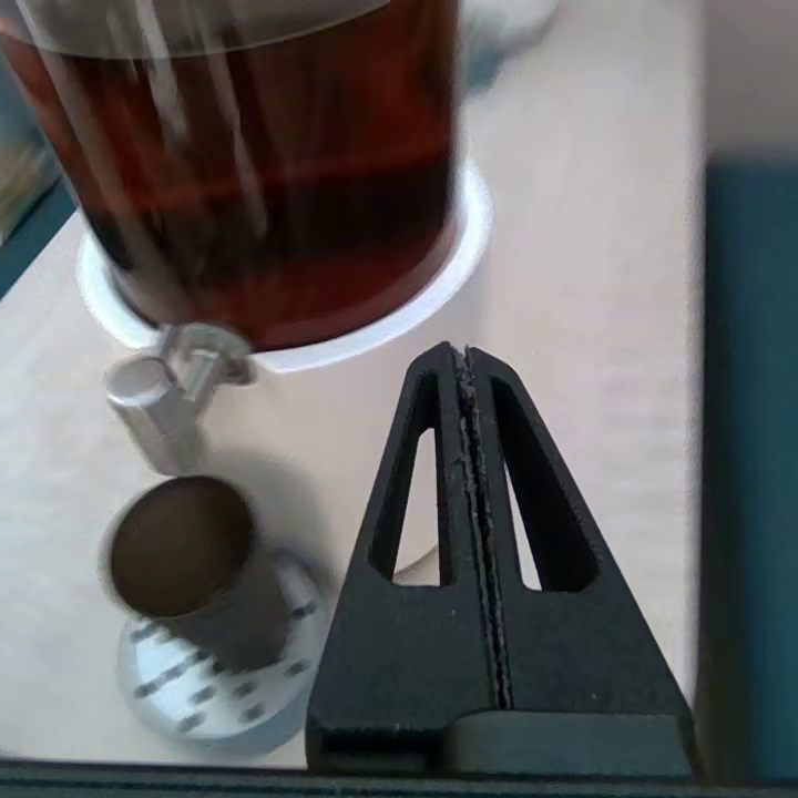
The matte black cup has a depth from the camera of 341 mm.
Based on the photo, the length of the matte black cup is estimated at 103 mm.
From the image, the width of the matte black cup is estimated at 67 mm.
